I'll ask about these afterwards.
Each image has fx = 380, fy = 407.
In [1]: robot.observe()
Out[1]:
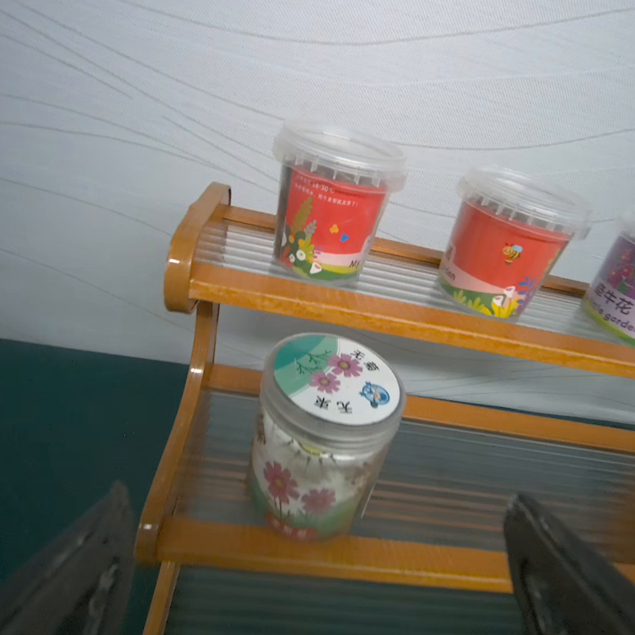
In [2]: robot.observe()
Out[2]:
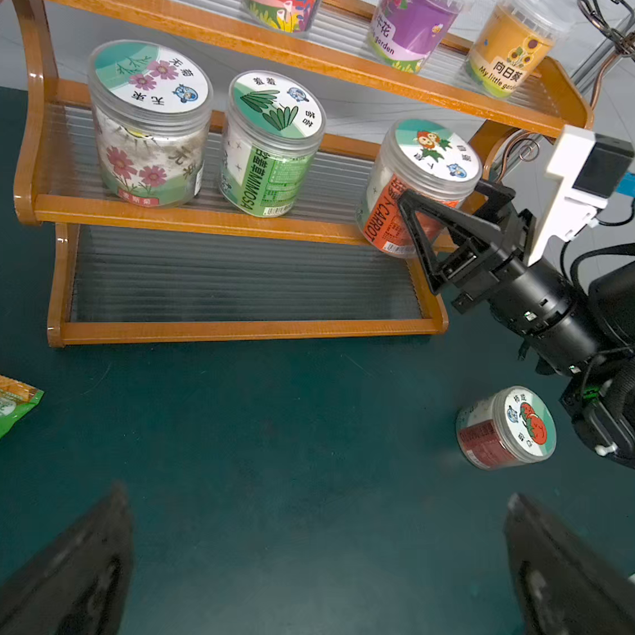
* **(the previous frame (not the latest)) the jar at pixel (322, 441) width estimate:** 7 centimetres
